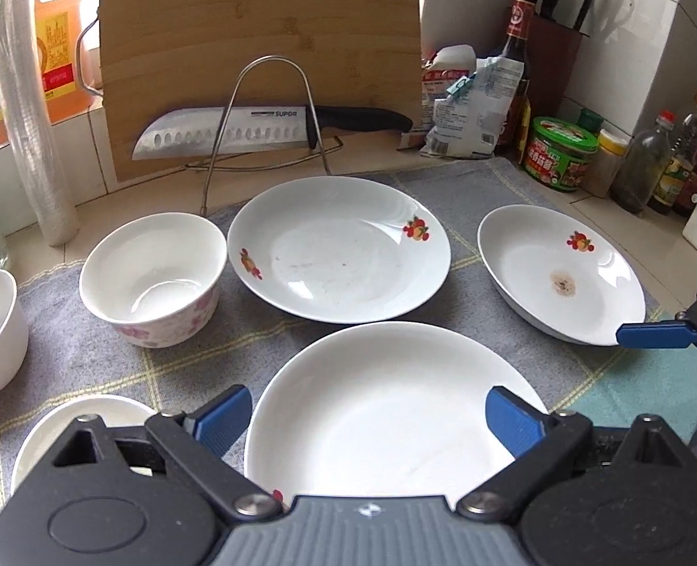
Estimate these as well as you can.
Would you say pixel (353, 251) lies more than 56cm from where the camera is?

No

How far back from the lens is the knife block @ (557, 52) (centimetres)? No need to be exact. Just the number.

45

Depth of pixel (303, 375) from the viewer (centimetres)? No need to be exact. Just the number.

22

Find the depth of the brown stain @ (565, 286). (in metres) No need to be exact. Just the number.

0.33

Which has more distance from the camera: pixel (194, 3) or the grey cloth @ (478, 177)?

grey cloth @ (478, 177)

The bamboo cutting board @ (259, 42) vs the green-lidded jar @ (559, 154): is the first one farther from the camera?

No

